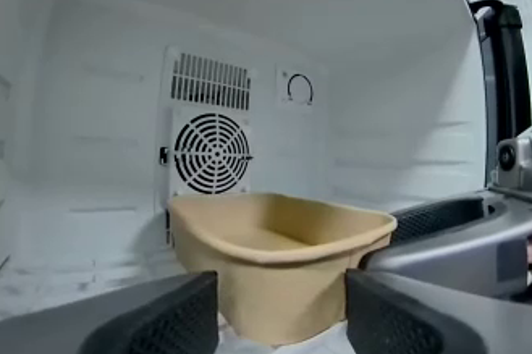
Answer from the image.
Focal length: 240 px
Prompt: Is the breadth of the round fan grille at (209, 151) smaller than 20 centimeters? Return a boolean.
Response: True

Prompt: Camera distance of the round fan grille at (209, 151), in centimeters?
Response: Estimated at 23 centimeters.

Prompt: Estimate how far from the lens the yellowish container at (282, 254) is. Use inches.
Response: Close to 3 inches.

